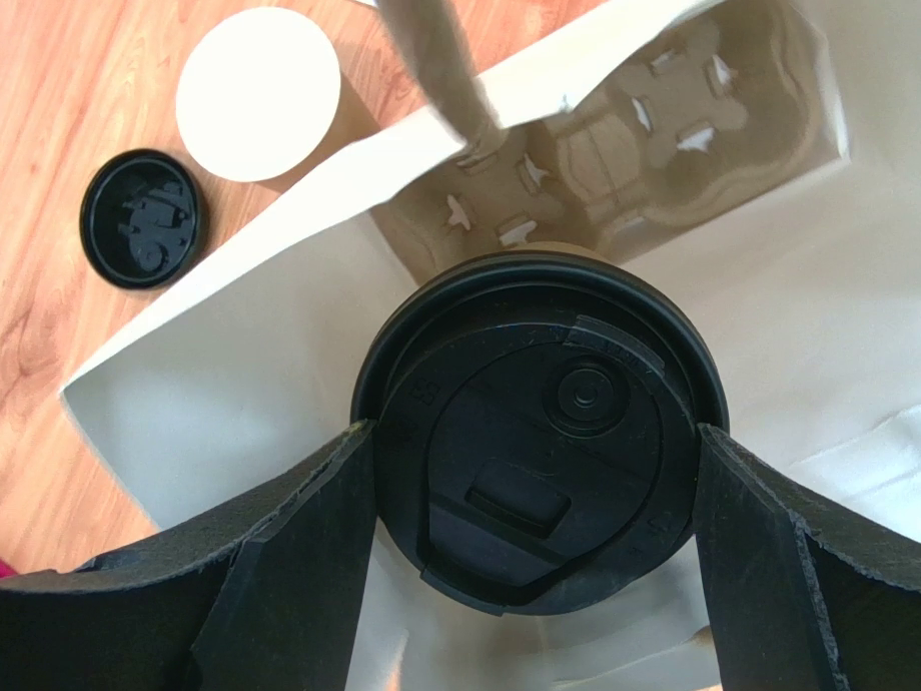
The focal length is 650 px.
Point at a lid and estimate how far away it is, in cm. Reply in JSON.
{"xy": [143, 222], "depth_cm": 42.8}
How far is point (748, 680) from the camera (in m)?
0.108
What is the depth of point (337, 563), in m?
0.113
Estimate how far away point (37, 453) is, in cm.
43.6
